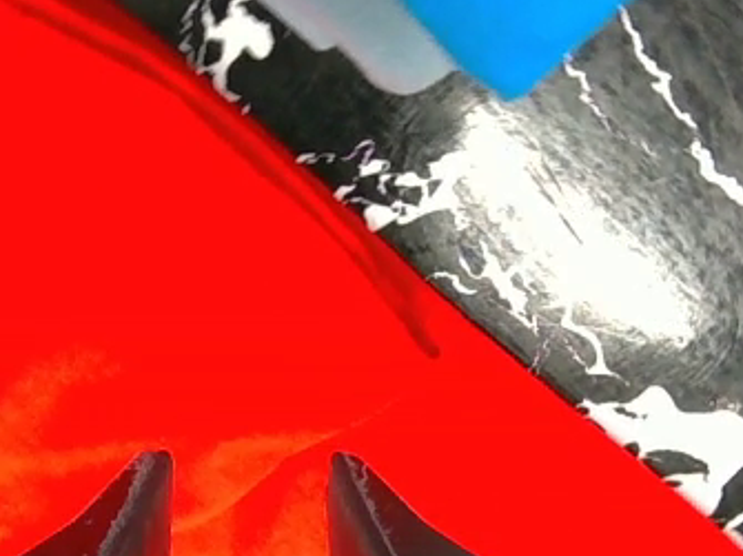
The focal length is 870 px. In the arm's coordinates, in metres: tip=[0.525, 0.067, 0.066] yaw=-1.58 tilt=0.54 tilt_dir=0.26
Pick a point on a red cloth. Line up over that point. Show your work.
Red cloth: at (67, 271)
Spot straight below the gripper: (280, 385)
Error right in the picture ≈ -0.045 m
Error up in the picture ≈ 0.025 m
Picture right, in the arm's axes = (cos(yaw), sin(yaw)) = (cos(-1.58), sin(-1.58)) = (-0.009, -1.000)
Picture up, in the arm's axes = (-sin(yaw), cos(yaw)) = (1.000, -0.009)
Move = error right × picture right + error up × picture up = -0.045 × (-0.009, -1.000) + 0.025 × (1.000, -0.009) = (0.025, 0.045) m
Target = tip + move = (0.525, 0.067) + (0.025, 0.045) = (0.550, 0.112) m
Length of the move = √(0.025² + 0.045²) = 0.051 m
Lined up to begin with (within 0.02 m)? 0.051 ≥ 0.02, so no
